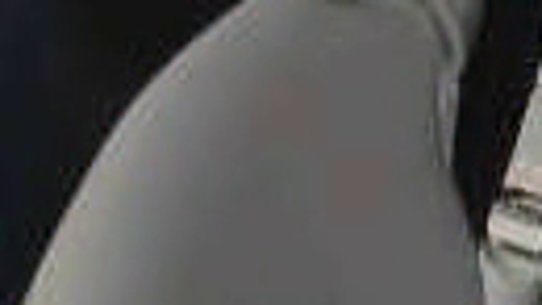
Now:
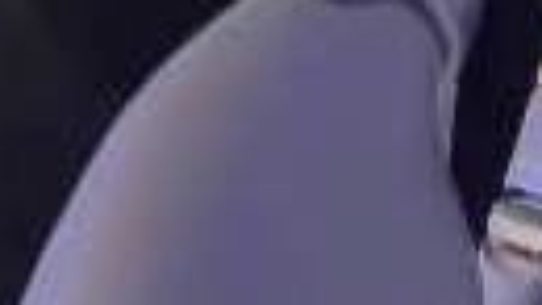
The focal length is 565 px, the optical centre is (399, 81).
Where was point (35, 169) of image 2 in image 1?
[36, 135]
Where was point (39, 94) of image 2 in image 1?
[41, 61]
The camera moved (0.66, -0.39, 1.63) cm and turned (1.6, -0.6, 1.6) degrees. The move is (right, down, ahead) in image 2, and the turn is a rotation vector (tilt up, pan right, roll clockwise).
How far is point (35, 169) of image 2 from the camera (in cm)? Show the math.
Same point in image 1: (36, 135)
Lens distortion: too large to triangulate
Depth ≈ 77.3 cm
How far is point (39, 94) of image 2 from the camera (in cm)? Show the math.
Same point in image 1: (41, 61)
Lens distortion: too large to triangulate
Depth ≈ 81.2 cm
